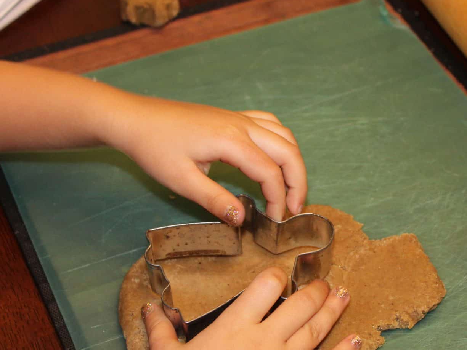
Of the dough crumb seen at x=148, y=6 and the brown dough seen at x=356, y=268, the one in front from the camera's view is the brown dough.
